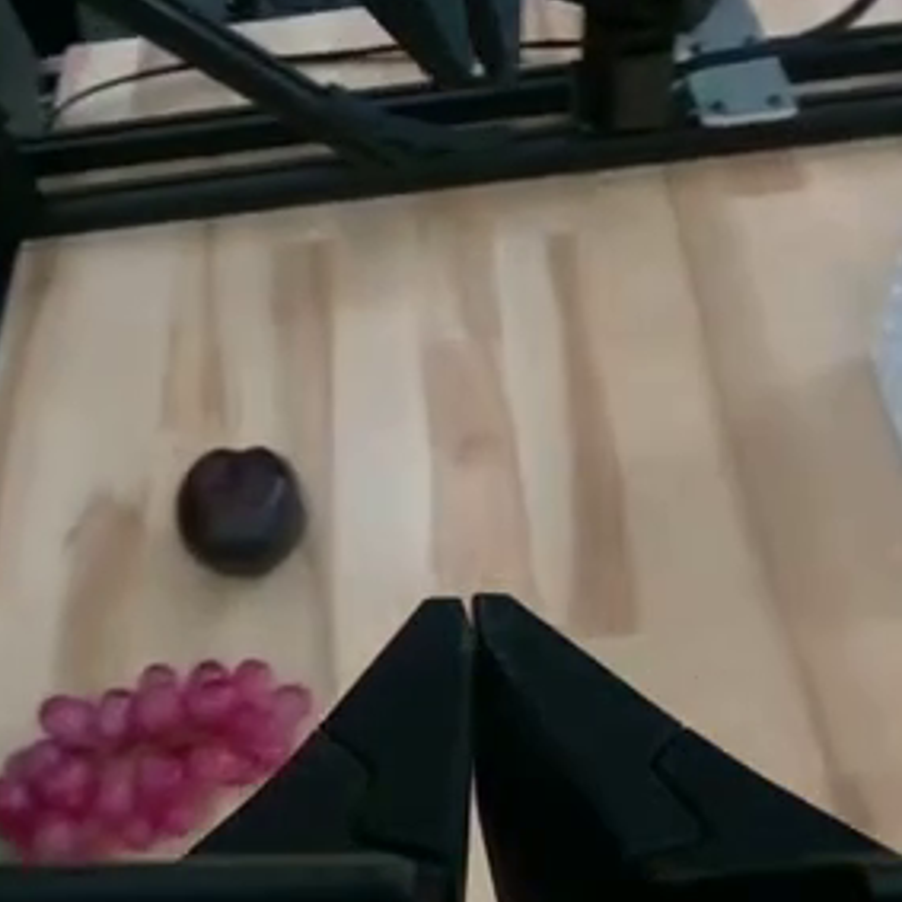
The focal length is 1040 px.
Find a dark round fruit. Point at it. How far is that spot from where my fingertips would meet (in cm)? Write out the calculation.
Where the fingertips would meet: pixel (486, 658), depth ≈ 10.9 cm
Dark round fruit: pixel (240, 505), depth ≈ 43.5 cm
Ahead = object depth - fingertip depth = 43.5 - 10.9 = 32.6 cm
Right of the fingertips ≈ -7.1 cm
Down from the fingertips ≈ -0.8 cm
Distance = sqrt(ahead^2 + right^2 + down^2) = sqrt(32.6^2 + (-7.1)^2 + (-0.8)^2) = 33.4 cm
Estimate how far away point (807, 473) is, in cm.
46.1
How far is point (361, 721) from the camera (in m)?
0.077
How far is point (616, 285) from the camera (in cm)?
53.6
